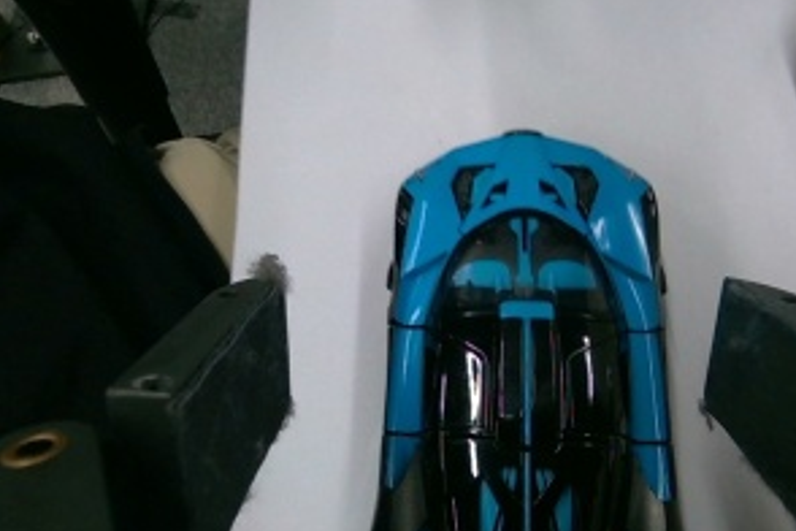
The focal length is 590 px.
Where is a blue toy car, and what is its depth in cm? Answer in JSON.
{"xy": [526, 505], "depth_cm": 11.3}
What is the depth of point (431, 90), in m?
0.20
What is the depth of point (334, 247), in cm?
17.6
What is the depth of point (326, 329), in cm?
16.6
